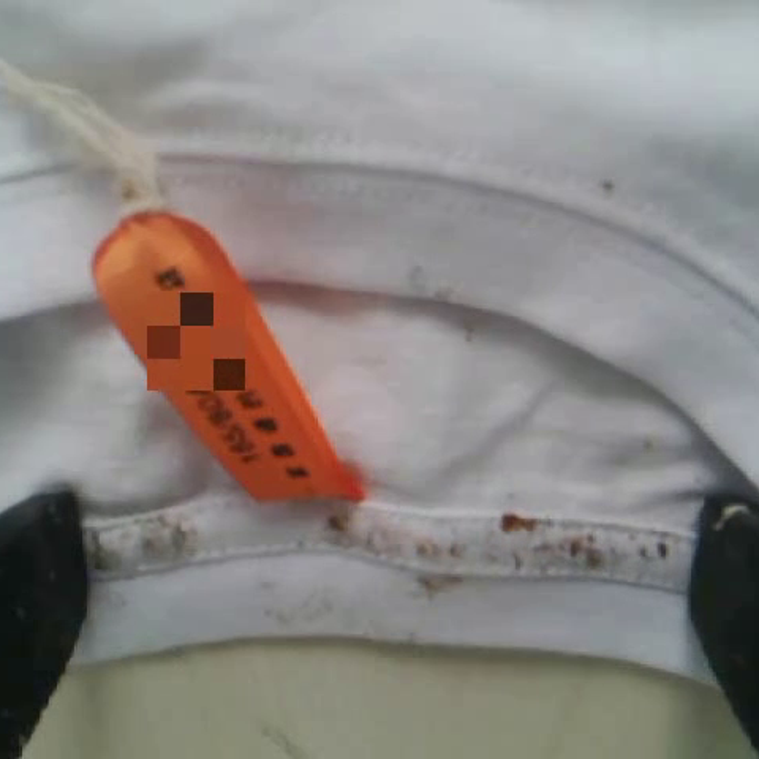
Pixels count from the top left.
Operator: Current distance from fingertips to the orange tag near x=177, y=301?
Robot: 5.1 cm
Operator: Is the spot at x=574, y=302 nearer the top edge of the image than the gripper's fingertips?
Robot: yes
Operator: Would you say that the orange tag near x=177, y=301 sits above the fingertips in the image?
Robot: yes
